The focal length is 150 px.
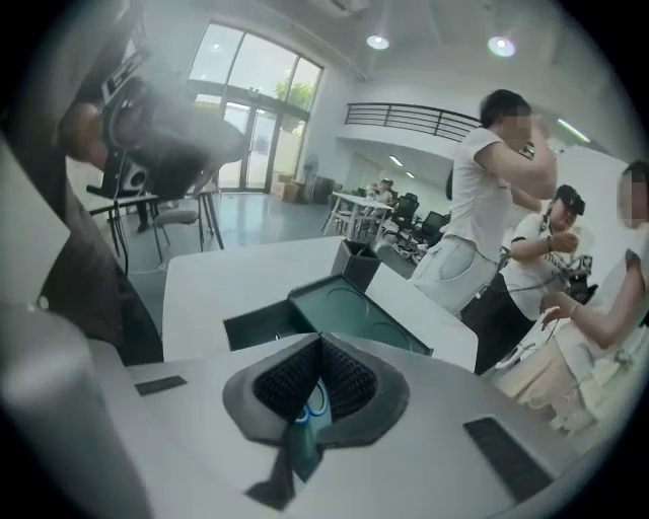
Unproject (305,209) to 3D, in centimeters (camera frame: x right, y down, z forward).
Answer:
(-43.5, -123.4, 392.4)

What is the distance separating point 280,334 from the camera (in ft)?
0.857

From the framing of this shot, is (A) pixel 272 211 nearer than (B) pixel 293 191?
Yes

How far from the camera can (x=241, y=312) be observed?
0.915 ft

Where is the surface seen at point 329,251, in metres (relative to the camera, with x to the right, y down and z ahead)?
(0.026, -0.016, 0.585)

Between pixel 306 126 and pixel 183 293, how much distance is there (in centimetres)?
544.8

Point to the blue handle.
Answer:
[318, 413]

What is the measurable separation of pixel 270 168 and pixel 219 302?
4719 mm

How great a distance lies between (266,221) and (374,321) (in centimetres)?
283.3

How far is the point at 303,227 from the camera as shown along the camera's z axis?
9.528 ft

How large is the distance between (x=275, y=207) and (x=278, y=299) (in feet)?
11.740

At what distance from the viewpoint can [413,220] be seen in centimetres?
338.4

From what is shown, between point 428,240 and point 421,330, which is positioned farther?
point 428,240

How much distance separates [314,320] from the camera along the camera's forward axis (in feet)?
0.782

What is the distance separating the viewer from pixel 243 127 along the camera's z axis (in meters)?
2.862

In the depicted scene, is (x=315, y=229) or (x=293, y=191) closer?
(x=315, y=229)

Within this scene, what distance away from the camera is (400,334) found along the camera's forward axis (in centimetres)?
24.5

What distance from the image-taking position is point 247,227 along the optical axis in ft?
7.808
